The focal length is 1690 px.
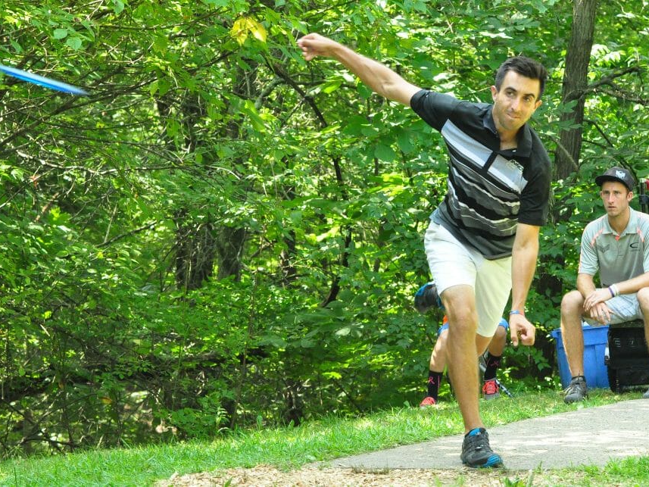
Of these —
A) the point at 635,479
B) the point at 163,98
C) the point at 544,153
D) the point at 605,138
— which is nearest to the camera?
the point at 635,479

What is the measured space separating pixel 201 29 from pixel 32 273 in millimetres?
3383

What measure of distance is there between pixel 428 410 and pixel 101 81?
4359 millimetres

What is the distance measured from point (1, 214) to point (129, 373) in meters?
3.98

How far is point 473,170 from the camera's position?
8.30 m

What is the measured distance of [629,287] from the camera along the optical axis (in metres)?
13.8

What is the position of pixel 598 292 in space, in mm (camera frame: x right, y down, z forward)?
(2222, 399, 13737)

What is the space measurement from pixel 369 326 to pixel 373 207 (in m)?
1.79

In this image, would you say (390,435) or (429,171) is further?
(429,171)

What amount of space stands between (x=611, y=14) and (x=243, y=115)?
10.3m

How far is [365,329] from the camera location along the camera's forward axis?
19.2m

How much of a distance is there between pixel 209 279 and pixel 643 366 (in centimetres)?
898

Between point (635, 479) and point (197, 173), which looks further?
point (197, 173)

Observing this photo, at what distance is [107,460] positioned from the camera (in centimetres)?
1009

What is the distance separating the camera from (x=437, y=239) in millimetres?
8562

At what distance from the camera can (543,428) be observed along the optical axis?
33.0ft

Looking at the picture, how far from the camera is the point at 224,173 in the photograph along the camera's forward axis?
1719 centimetres

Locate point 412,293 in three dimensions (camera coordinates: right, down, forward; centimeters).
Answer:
(109, 62, 2103)

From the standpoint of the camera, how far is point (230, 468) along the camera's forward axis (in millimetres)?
8198

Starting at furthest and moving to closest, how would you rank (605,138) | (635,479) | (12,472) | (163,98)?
(605,138) → (163,98) → (12,472) → (635,479)

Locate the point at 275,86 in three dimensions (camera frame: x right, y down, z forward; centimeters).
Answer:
(-67, -213, 2293)

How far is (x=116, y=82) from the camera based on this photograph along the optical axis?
16.6 m

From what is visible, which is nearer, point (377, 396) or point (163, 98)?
point (163, 98)
